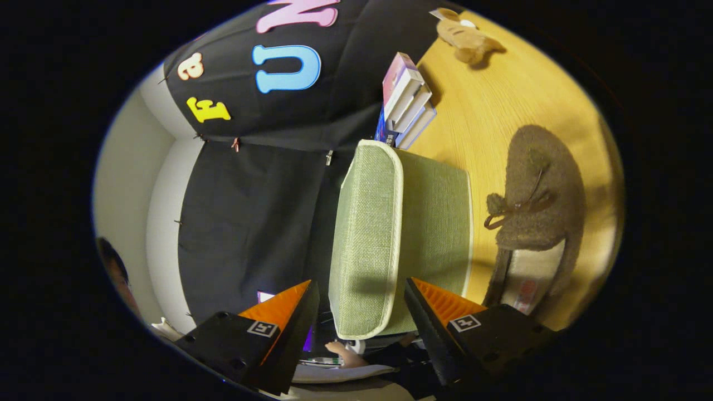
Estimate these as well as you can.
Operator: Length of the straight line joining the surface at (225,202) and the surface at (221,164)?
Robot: 33.4 centimetres.
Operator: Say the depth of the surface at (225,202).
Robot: 98.2 centimetres.
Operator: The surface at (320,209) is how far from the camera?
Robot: 108.0 centimetres.
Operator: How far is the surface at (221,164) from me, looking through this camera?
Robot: 100.1 centimetres.
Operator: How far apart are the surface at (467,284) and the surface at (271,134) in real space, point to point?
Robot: 130.0 centimetres.
